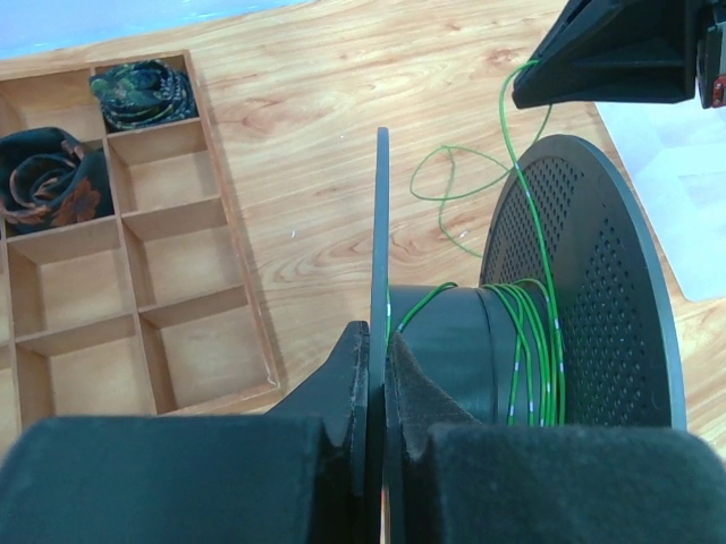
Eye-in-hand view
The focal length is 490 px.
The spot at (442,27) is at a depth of 598 millimetres.
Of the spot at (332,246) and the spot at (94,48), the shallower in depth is the spot at (332,246).
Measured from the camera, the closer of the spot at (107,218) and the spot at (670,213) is the spot at (107,218).
